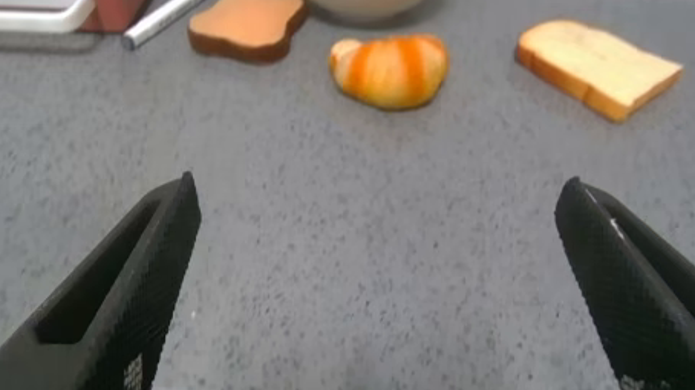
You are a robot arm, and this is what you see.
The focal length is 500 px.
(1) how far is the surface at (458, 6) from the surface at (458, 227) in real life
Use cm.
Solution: Roughly 27.6cm
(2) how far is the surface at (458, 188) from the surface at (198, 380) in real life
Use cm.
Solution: Roughly 19.6cm
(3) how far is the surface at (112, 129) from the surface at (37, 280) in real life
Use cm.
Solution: Roughly 12.7cm
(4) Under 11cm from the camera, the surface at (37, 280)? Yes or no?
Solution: No
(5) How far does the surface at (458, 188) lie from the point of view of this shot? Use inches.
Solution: Roughly 12.9in
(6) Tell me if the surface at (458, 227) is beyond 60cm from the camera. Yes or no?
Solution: No
